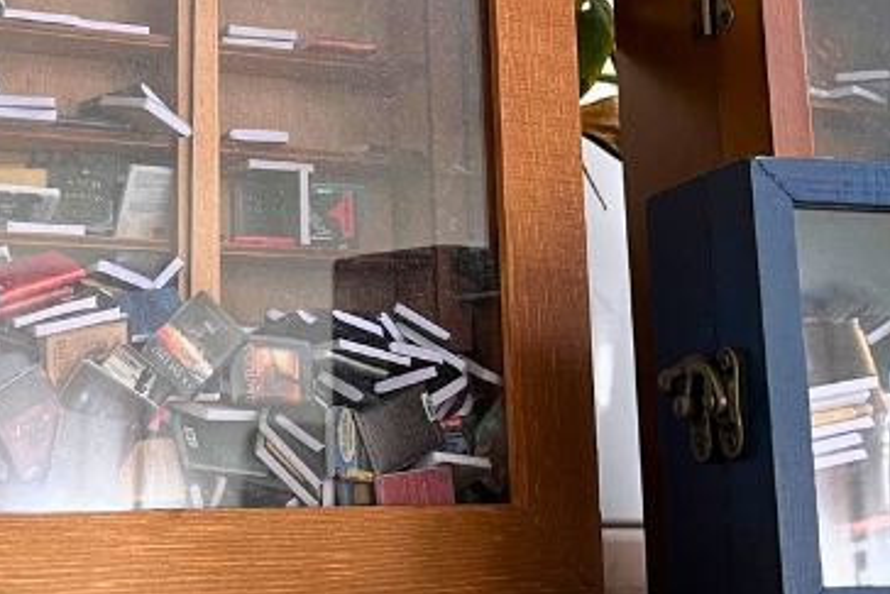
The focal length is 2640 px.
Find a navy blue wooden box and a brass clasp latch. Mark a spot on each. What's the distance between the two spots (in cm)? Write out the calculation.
Navy blue wooden box: pixel (776, 468), depth ≈ 57.9 cm
Brass clasp latch: pixel (710, 402), depth ≈ 59.9 cm
Offset across the image ≈ 1.6 cm
Depth offset = 59.9 - 57.9 = 2.0 cm
Total distance = √(offset across the image² + depth offset²) = √(1.6² + 2.0²) = 2.6 cm
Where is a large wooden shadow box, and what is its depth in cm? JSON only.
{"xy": [6, 189], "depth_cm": 59.6}
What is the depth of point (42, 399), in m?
0.59
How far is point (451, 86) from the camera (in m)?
0.65
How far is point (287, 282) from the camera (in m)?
0.62
